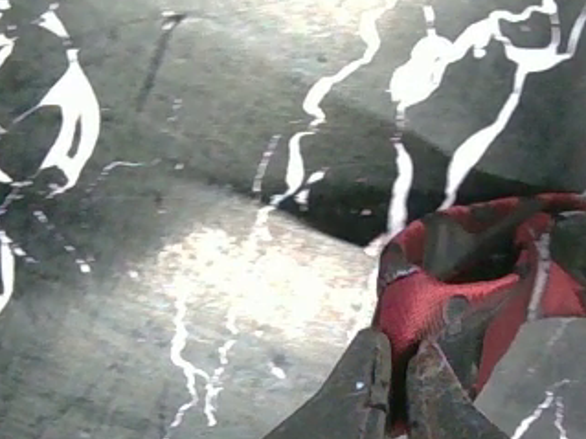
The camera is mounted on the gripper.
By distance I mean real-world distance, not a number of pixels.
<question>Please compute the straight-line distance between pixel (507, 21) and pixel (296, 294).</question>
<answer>~95 millimeters</answer>
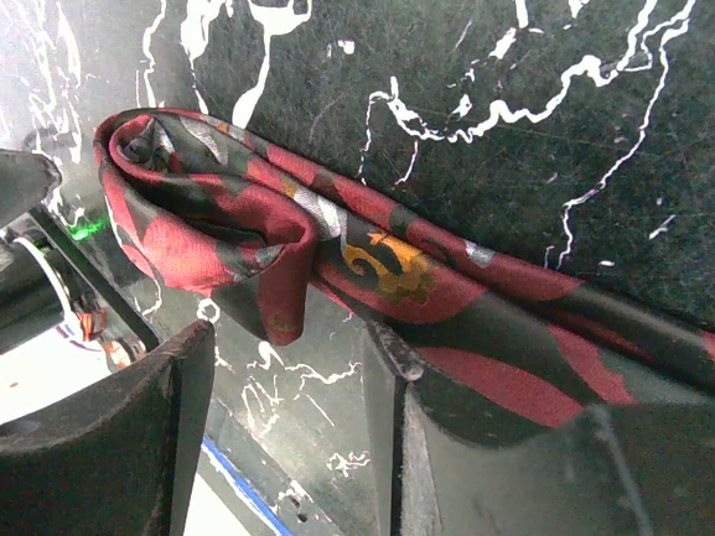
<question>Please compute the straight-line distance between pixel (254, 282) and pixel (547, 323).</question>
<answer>~67 millimeters</answer>
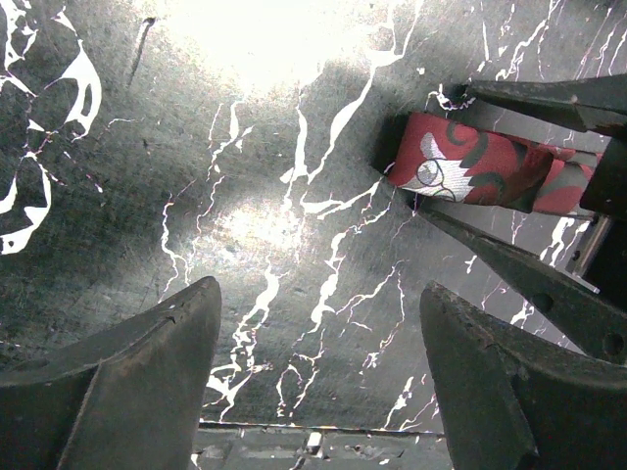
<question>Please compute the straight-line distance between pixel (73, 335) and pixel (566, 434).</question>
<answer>~183 millimeters</answer>
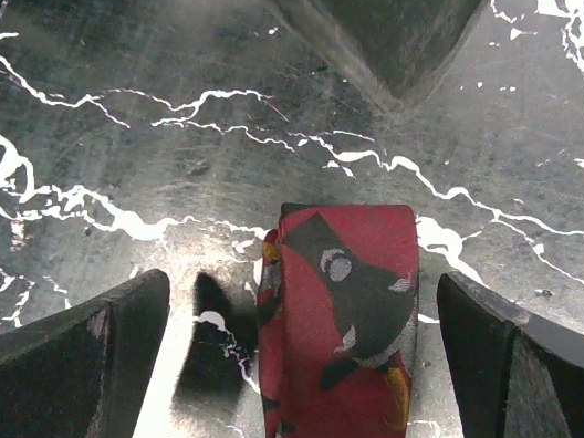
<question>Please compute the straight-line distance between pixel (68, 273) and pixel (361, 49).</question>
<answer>~145 millimeters</answer>
